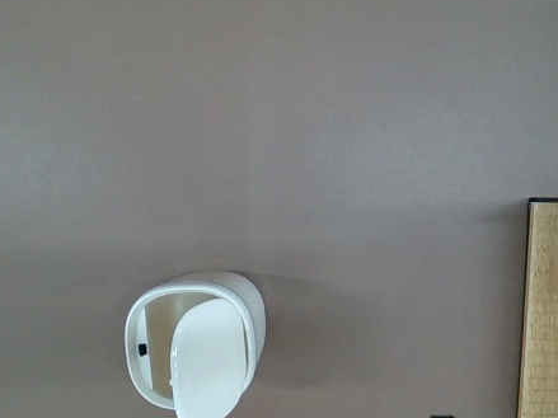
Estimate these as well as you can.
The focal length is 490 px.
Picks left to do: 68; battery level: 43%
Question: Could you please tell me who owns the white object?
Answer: I'm sorry, but I can't tell who owns it from the photo.

Question: From this vantage point, how far off is the surface at (258, 125)? Tell me briefly.
Answer: Around 62.0 cm.

Question: Depth to the lid at (210, 371), please. Tell me briefly.
Answer: Maybe 43.6 cm.

Question: Distance between the surface at (501, 402) and the lid at (210, 371) please
Tell me briefly.
Answer: Close to 39.6 cm.

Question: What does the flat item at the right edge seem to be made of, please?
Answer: Light-coloured wood, it seems.

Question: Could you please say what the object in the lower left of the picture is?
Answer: It looks like a small white bin-like container with a tilted lid.

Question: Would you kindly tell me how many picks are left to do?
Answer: There are 68 picks left to do.

